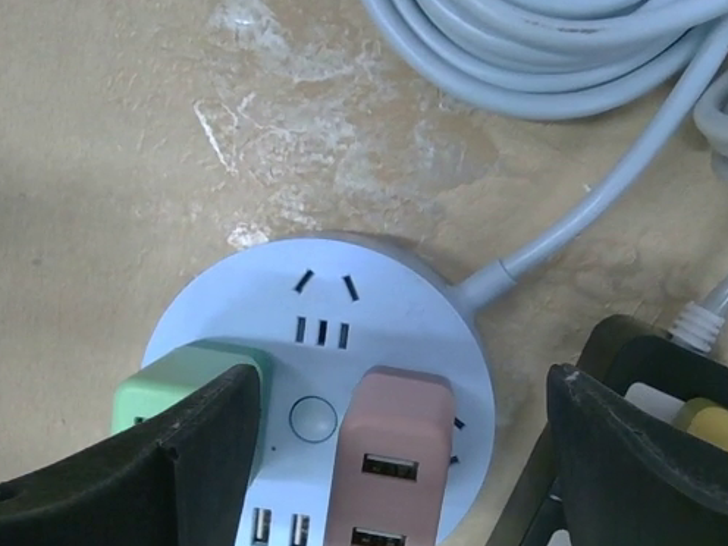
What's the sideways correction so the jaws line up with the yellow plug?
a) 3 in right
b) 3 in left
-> a
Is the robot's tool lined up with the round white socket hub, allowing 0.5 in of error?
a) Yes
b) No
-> b
